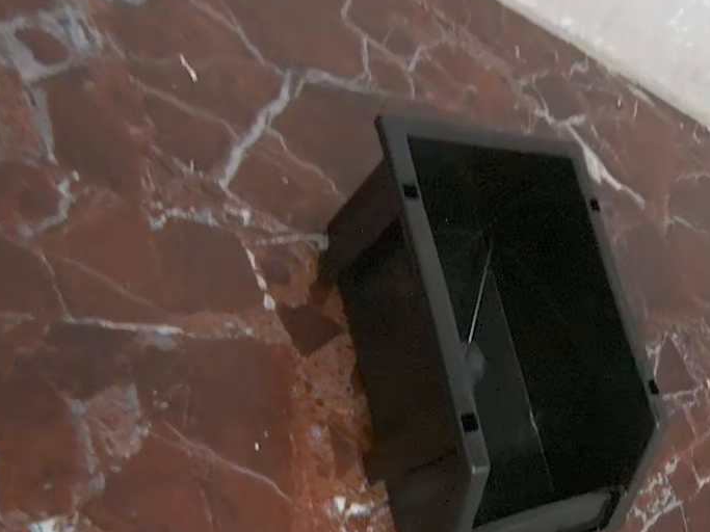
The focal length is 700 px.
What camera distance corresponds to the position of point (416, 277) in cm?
26.9

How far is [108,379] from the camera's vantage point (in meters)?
0.279

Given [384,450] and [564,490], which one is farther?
[564,490]

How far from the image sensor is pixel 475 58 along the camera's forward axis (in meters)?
0.466

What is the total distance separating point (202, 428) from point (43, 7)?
180 millimetres

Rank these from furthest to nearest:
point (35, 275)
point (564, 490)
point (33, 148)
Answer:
point (564, 490)
point (33, 148)
point (35, 275)

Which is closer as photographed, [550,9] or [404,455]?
[404,455]

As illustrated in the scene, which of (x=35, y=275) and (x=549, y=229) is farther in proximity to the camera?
(x=549, y=229)

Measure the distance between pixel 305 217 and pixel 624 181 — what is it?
0.268 meters

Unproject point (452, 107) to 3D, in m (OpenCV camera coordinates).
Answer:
(0.063, -0.089, 0.436)

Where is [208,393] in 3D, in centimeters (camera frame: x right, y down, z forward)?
(-5.7, 4.9, 29.3)

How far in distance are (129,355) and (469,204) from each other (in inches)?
7.00

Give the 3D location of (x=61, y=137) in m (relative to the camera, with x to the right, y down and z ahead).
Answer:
(-0.114, -0.046, 0.312)

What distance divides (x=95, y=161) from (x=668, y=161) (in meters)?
0.424

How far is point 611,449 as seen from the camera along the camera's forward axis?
0.315 metres

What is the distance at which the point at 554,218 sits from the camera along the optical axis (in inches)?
13.98

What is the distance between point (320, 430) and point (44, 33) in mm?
193

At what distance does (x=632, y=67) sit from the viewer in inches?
23.57

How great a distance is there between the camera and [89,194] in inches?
12.10

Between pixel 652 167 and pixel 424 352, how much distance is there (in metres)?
0.340

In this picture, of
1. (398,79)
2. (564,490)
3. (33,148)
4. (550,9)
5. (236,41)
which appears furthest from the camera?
(550,9)

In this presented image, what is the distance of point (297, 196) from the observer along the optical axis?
1.163 feet

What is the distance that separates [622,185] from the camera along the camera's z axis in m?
0.494
